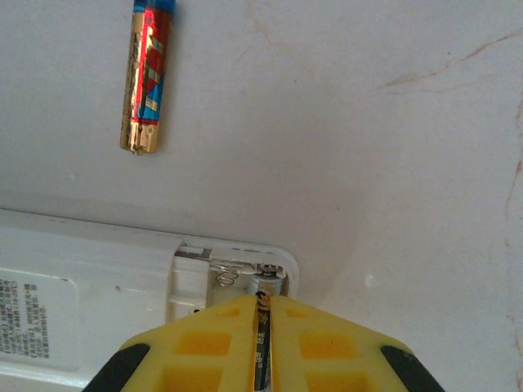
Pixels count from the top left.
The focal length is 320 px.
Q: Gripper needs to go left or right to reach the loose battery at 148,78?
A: Left, judging by the image.
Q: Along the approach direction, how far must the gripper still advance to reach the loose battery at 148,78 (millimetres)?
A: The loose battery at 148,78 is 22 mm ahead.
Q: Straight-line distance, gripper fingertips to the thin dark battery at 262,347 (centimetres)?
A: Roughly 1.1 cm.
